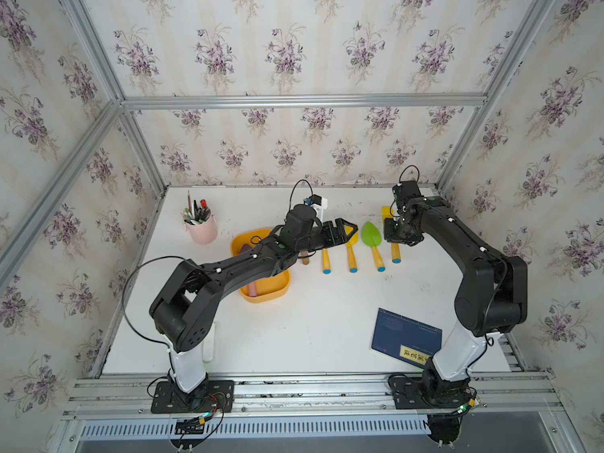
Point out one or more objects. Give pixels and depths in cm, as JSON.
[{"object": "blue book", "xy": [412, 341], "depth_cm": 83.6}, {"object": "pink pen cup", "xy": [198, 221], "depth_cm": 95.6}]
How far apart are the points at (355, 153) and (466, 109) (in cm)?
40.2
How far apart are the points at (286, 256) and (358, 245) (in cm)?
45.9
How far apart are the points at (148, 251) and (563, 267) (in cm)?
124.1
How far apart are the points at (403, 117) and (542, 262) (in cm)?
61.0
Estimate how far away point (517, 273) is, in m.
0.484
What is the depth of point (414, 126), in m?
1.076
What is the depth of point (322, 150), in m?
1.153
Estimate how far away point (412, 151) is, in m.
1.163
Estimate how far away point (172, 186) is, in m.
1.257
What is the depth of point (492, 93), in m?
0.939
